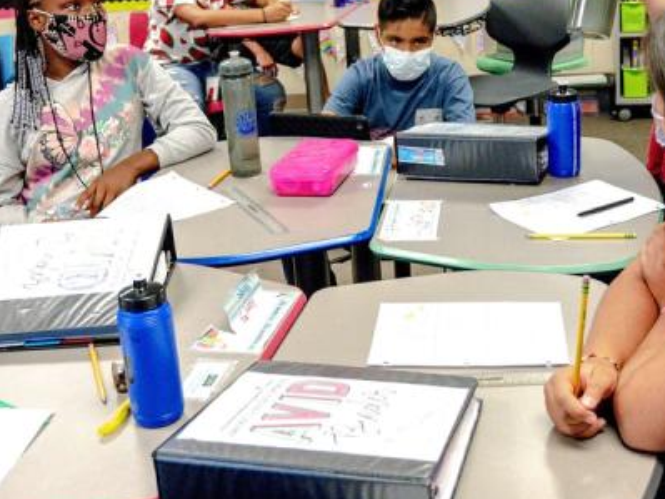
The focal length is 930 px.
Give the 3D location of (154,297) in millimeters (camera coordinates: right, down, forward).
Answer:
(-228, 59, 1212)

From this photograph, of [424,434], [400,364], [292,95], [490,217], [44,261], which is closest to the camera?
[424,434]

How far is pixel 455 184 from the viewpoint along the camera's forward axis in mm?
2233

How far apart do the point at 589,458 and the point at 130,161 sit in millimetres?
1536

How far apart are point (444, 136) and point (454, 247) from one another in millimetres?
443

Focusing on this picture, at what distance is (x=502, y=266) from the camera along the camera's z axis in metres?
1.79

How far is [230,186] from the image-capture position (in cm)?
228

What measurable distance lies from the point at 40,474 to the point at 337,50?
4.83 meters

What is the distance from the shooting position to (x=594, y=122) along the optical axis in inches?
210

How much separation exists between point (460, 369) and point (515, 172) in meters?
0.88

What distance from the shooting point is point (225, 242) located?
6.35ft

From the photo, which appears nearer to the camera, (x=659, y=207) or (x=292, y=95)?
(x=659, y=207)

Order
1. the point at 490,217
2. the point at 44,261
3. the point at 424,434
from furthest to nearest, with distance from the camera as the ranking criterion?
the point at 490,217
the point at 44,261
the point at 424,434

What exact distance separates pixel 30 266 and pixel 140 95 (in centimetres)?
99

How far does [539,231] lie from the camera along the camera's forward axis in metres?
1.92

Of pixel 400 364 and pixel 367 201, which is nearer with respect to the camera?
pixel 400 364

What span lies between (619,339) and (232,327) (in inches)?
24.5

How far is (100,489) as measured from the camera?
47.4 inches

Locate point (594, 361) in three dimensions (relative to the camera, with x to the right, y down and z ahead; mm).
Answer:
(356, 149, 1287)

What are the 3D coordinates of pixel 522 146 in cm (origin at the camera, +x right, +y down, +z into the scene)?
(44, -24, 215)

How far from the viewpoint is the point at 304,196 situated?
85.7 inches

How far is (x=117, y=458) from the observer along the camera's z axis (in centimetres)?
127

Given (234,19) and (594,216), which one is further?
(234,19)
